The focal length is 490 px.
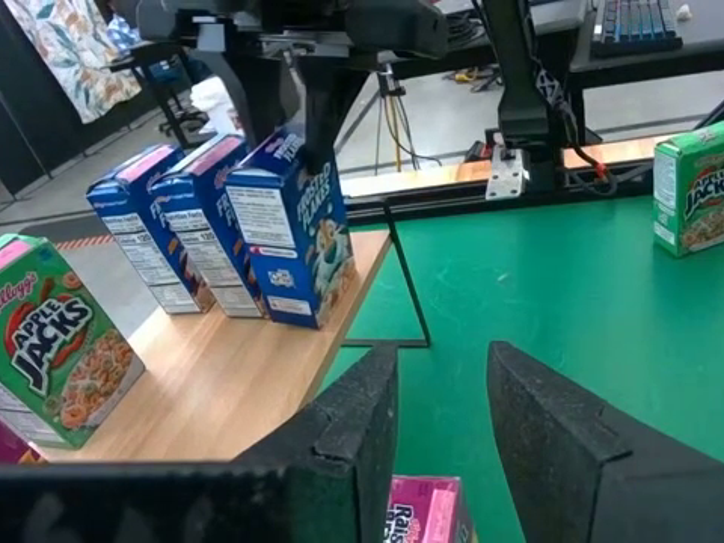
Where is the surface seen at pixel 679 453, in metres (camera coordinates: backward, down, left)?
(-0.057, 0.023, -0.039)

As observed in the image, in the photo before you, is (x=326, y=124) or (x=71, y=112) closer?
(x=326, y=124)

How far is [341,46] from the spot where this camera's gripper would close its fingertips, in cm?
22.0

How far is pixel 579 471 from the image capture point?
0.199ft

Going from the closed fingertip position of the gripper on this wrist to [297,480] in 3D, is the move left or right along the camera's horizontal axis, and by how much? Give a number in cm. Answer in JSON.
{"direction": "left", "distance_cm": 2.3}

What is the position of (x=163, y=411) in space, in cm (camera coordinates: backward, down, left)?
(-33.7, 9.4, 13.2)

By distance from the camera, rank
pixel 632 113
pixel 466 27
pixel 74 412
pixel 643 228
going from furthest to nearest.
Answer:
pixel 632 113 > pixel 466 27 > pixel 643 228 > pixel 74 412

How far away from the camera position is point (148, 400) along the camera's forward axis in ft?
1.15

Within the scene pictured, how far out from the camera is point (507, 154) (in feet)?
2.56

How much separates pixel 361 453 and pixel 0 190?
5.67m

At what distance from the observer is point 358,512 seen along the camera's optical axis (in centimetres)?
6.1

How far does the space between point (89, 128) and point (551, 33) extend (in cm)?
527.3

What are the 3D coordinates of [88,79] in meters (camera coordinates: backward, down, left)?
(-4.980, -1.883, 2.667)

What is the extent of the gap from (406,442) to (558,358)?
0.544 ft

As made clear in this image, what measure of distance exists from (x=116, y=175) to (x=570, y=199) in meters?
0.55

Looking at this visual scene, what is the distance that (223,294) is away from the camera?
15.13 inches

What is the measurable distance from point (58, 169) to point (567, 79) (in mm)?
5181

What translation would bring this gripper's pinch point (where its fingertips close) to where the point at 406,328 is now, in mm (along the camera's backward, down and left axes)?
(-447, 44, -33)

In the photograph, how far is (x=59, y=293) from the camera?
32.5 cm

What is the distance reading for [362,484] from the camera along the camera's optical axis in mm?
63

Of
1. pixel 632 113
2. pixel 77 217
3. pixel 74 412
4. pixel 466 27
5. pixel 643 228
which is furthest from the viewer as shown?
pixel 77 217

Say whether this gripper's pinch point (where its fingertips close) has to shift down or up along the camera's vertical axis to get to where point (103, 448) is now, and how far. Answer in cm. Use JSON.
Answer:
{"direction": "down", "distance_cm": 9.4}

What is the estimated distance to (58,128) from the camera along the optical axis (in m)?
4.86

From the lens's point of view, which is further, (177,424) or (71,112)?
(71,112)

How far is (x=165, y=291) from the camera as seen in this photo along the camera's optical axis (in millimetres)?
415

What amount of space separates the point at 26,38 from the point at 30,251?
553.3 cm

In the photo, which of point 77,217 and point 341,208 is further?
point 77,217
